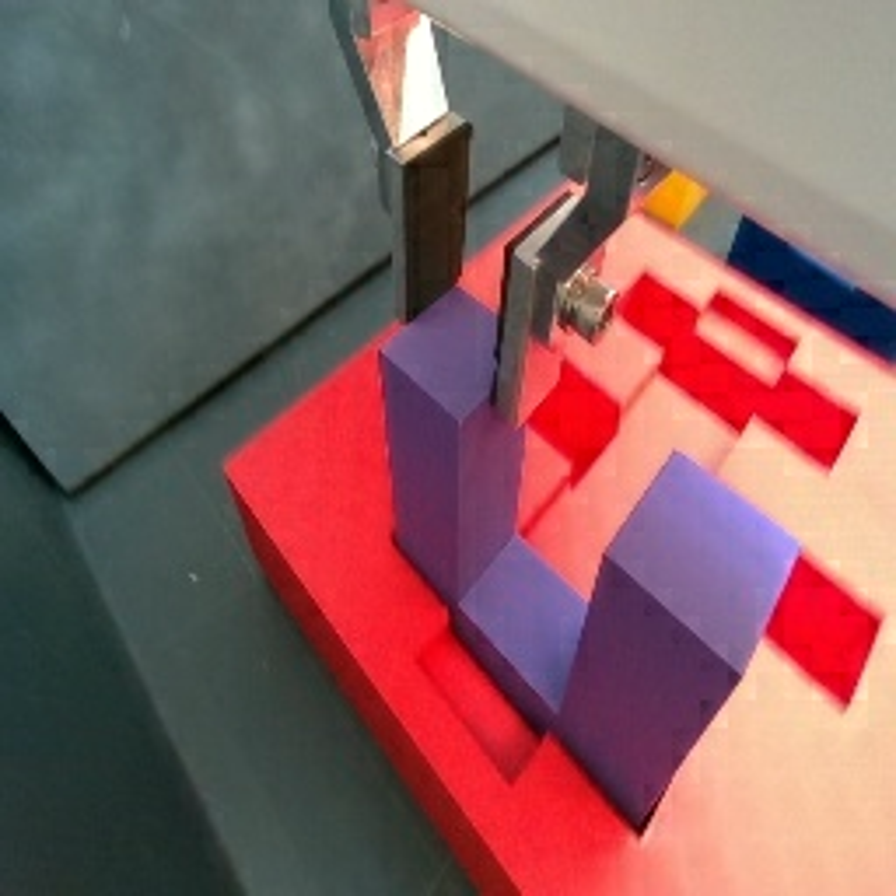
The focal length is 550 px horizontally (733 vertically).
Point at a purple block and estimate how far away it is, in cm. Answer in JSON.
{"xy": [456, 463], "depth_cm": 14.4}
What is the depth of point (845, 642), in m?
0.19
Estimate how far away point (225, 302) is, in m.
0.30
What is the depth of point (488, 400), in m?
0.14
